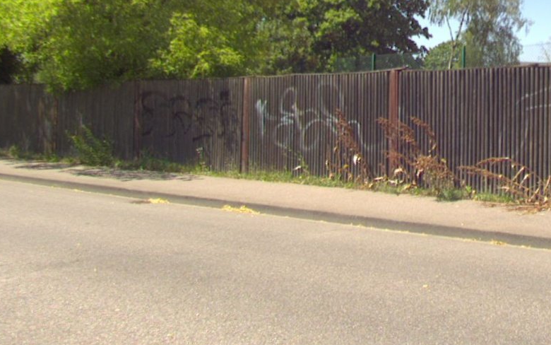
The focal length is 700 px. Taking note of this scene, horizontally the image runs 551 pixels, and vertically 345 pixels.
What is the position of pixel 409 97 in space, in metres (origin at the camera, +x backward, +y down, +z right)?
(-11.94, -1.22, 2.29)

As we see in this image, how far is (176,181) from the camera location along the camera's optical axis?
1500 cm

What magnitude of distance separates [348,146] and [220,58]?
4311mm

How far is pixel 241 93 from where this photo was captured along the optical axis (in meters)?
15.3

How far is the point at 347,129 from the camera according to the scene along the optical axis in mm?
12656

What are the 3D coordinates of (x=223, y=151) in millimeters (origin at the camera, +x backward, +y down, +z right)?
(-15824, -459, -1065)

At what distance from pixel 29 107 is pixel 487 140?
15362mm

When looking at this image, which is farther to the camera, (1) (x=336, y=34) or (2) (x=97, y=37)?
(1) (x=336, y=34)

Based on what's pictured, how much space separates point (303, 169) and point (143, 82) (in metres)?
6.00

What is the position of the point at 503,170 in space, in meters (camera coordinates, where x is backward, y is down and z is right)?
(-10.69, 0.01, 3.55)

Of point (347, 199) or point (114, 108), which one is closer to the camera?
point (347, 199)

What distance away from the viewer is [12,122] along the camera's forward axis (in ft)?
75.2

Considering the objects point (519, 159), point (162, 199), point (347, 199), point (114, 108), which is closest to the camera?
point (519, 159)

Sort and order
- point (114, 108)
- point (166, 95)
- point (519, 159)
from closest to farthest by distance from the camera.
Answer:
point (519, 159) < point (166, 95) < point (114, 108)

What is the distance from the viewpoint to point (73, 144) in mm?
18325

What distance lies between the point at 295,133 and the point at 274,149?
2.28 ft

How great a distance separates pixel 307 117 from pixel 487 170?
4.59 meters

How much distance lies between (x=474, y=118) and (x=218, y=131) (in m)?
6.54

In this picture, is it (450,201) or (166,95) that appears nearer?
(450,201)

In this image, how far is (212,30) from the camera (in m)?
17.0

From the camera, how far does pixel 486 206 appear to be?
32.5 ft

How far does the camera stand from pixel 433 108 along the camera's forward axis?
11592mm

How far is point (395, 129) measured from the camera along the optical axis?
465 inches
